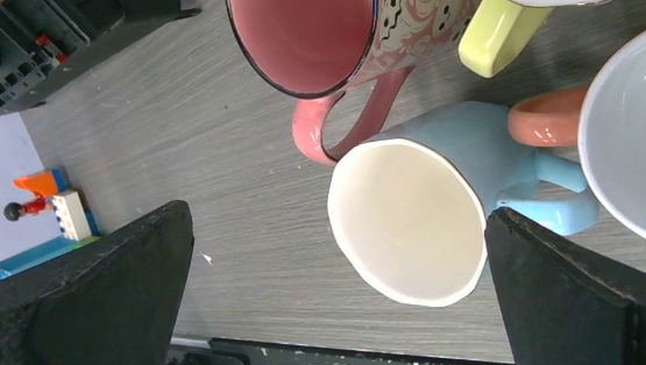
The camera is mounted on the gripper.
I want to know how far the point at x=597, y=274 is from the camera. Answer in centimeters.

Approximately 8.8 centimeters.

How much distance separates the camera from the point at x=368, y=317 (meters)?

Approximately 0.430 meters.

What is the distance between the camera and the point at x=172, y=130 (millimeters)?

Approximately 513 millimeters.

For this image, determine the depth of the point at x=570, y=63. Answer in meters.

Approximately 0.258 meters.

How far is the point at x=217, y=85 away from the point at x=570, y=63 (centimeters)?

Approximately 29.3 centimeters.

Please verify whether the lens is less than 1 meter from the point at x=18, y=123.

Yes.

